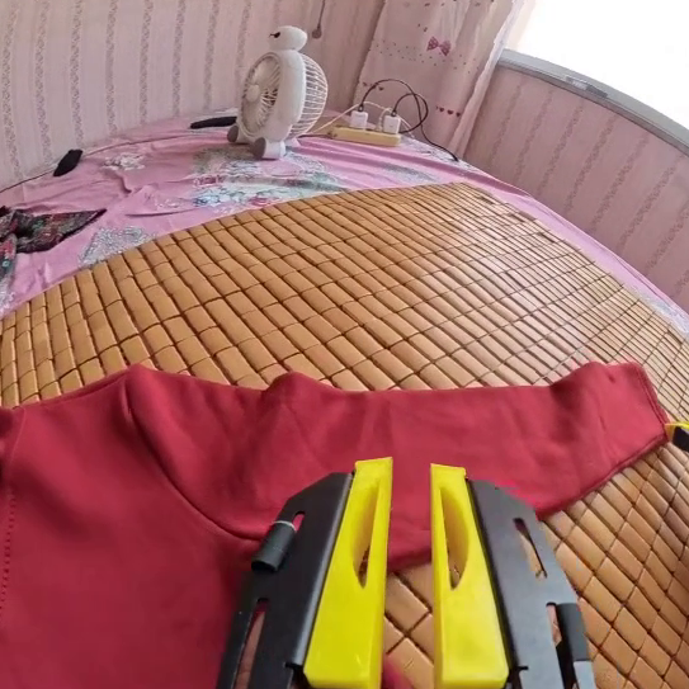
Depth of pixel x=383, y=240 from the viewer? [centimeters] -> About 51.4 cm.
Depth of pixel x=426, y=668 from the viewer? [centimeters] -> About 14.5 cm.
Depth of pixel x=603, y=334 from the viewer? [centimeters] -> About 42.9 cm.
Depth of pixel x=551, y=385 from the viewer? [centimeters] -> About 32.0 cm.
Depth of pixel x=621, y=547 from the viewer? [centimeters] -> About 20.1 cm.
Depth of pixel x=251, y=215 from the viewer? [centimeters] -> About 54.6 cm.
